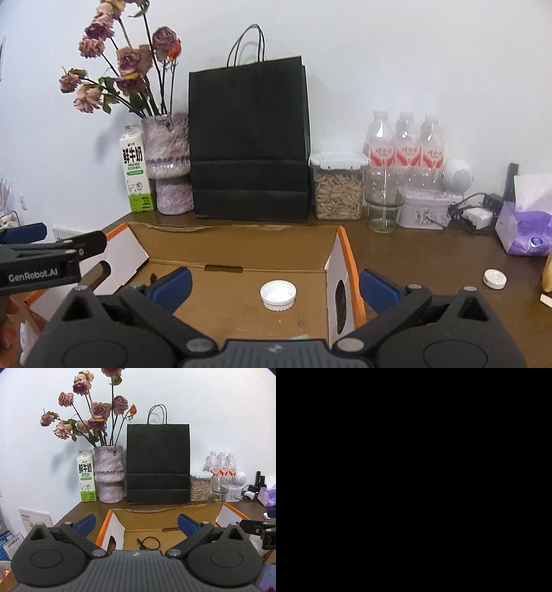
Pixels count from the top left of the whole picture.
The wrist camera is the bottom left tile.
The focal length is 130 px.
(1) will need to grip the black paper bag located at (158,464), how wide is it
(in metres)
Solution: 0.25 m
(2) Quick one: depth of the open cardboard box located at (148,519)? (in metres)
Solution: 0.33 m
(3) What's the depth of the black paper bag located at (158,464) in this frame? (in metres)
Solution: 0.50 m
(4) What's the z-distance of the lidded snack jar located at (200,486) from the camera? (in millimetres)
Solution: 503 mm
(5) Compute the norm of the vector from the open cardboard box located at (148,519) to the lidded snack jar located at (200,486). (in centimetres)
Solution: 31 cm
